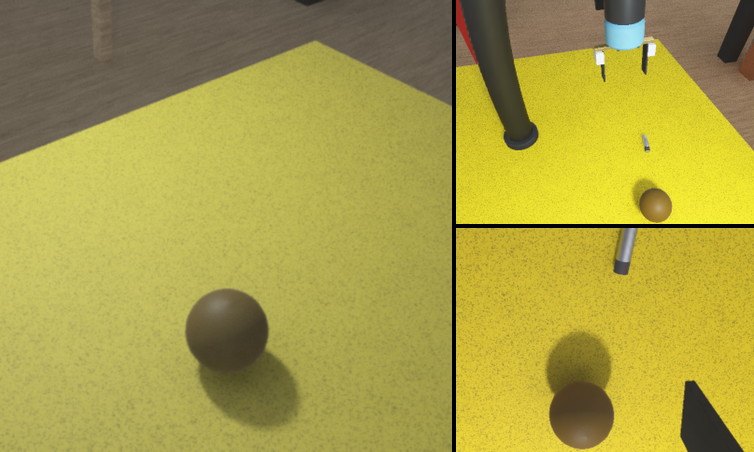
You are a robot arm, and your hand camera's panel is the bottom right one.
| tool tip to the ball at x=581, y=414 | 24.0 cm |
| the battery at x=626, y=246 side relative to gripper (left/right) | right |
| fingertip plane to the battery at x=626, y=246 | 23.0 cm |
